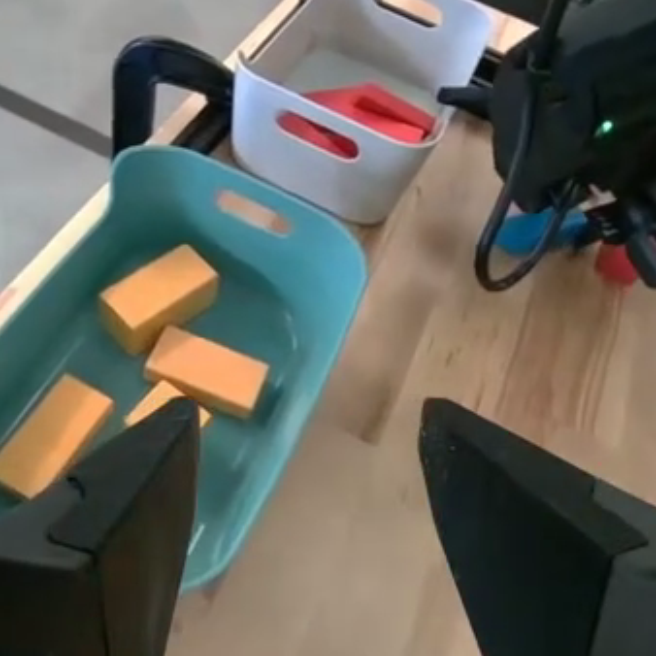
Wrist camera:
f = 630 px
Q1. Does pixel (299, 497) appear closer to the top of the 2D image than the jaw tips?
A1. no

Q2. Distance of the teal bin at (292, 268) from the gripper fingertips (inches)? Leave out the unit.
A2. 9.9

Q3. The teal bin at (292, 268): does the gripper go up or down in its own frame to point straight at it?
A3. down

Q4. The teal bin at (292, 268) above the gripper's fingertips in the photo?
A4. yes

